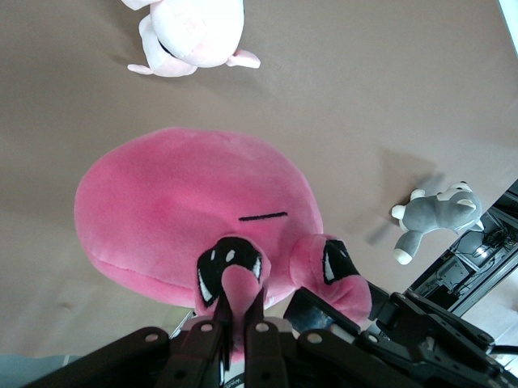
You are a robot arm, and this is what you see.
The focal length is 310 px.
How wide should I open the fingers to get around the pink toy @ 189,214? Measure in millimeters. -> 151 mm.
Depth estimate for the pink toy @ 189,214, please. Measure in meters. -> 0.189 m.
